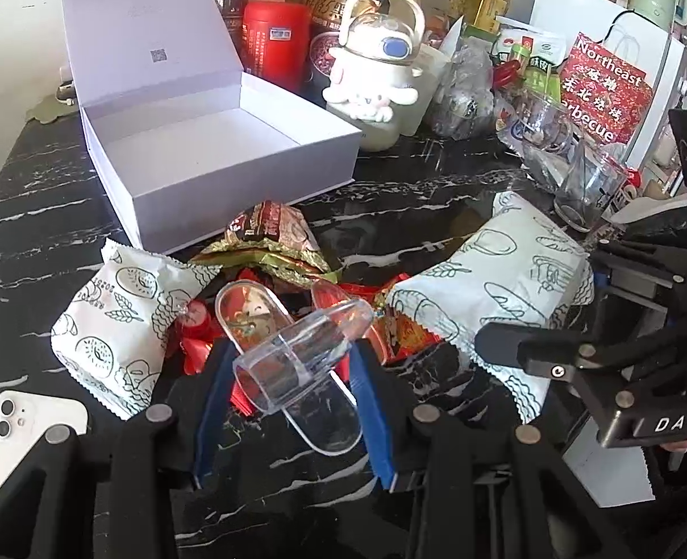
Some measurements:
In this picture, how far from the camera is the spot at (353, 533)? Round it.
Somewhere near 6 inches.
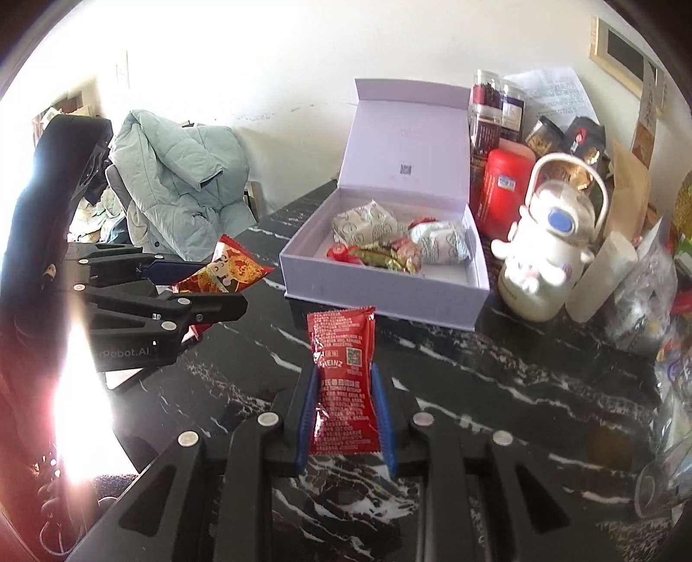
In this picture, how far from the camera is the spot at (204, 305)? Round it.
Somewhere near 5 inches.
